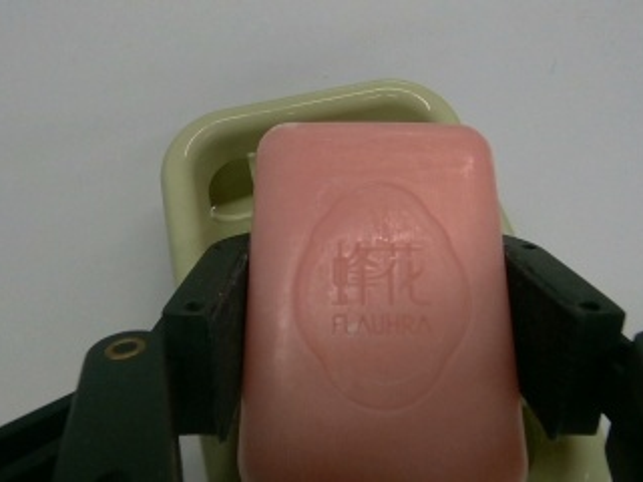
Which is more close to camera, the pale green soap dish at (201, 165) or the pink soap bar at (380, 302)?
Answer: That would be the pink soap bar.
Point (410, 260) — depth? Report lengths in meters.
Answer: Approximately 0.075 m.
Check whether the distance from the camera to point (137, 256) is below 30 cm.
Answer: yes
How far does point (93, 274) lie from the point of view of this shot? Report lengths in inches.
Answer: I'd estimate 5.4 in.
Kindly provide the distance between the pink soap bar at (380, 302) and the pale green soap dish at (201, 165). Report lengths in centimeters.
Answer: Roughly 7.1 cm in a straight line.
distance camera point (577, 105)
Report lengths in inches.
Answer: I'd estimate 6.6 in.
